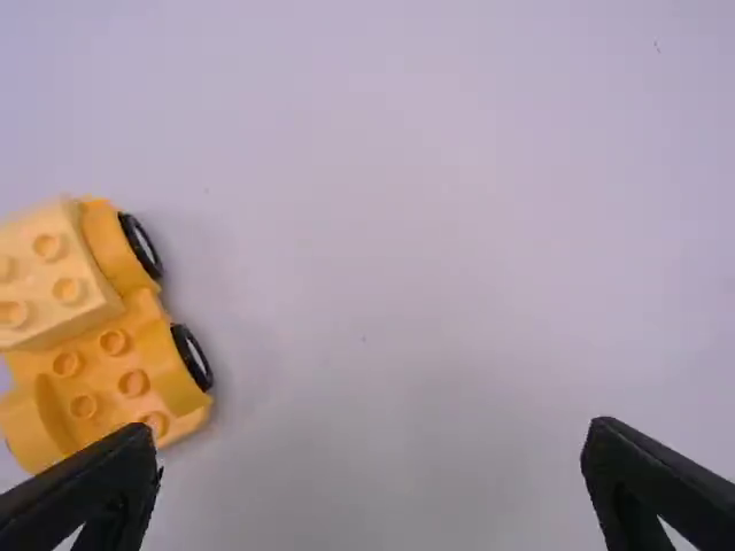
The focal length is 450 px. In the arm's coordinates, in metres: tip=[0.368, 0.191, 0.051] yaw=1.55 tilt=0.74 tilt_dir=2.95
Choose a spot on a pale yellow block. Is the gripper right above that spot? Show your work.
Pale yellow block: pixel (52, 277)
Where the gripper would land: (339, 428)
Offset right in the image ≈ -0.095 m
Offset up in the image ≈ 0.048 m
Image right, in the arm's axes = (cos(yaw), sin(yaw)) = (cos(1.55), sin(1.55)) = (0.021, 1.000)
Image up, in the arm's axes = (-sin(yaw), cos(yaw)) = (-1.000, 0.021)
Move = offset right × image right + offset up × image up = -0.095 × (0.021, 1.000) + 0.048 × (-1.000, 0.021) = (-0.050, -0.094) m
New position = tip + move = (0.368, 0.191) + (-0.050, -0.094) = (0.318, 0.097) m
Length of the move = √((-0.050)² + (-0.094)²) = 0.106 m
Lined up (within 0.02 m)? 0.106 ≥ 0.02, so no
